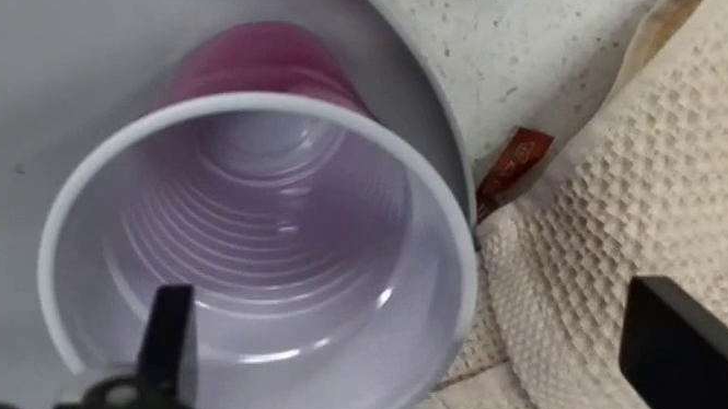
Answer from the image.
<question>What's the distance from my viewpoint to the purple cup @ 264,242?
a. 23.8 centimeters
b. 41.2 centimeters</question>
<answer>a</answer>
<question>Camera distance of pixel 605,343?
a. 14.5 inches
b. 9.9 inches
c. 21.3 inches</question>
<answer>b</answer>
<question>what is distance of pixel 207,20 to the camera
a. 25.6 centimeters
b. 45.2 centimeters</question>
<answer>a</answer>
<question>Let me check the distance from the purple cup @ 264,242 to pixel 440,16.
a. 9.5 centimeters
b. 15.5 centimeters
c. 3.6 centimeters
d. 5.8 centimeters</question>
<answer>a</answer>
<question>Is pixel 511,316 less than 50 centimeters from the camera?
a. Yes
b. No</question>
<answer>a</answer>
